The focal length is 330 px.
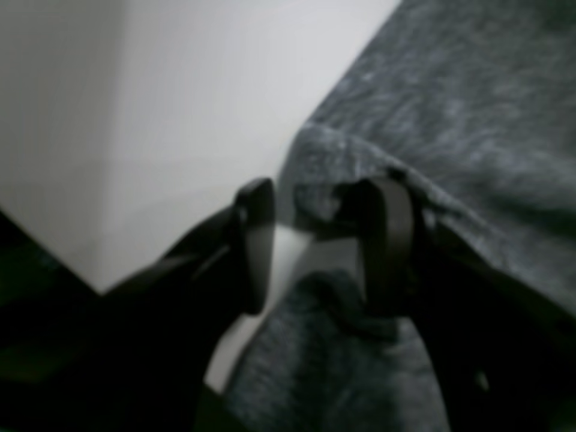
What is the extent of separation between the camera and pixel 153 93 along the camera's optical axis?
0.421ft

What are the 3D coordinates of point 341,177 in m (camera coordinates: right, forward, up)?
(0.019, 0.116, 0.014)

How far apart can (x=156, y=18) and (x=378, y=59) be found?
88mm

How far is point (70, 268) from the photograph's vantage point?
0.408ft

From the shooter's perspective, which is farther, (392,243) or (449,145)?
(449,145)

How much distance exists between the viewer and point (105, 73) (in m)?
0.130

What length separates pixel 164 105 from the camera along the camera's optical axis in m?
0.128

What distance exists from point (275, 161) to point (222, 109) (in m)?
0.028

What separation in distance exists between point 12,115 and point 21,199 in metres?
0.031

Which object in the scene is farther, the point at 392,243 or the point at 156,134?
the point at 156,134

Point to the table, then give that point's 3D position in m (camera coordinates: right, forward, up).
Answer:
(112, 120), at (-0.064, 0.128, 0.035)

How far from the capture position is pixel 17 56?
131mm

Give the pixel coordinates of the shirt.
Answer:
(533,149)

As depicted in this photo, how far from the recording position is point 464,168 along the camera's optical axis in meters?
0.124

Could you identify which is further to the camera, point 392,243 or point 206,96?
point 206,96

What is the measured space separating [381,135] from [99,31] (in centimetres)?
11.5

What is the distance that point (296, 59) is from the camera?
0.129 meters

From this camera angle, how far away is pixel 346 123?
0.124 metres

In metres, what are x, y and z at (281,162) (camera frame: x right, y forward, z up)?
(-0.002, 0.124, 0.020)
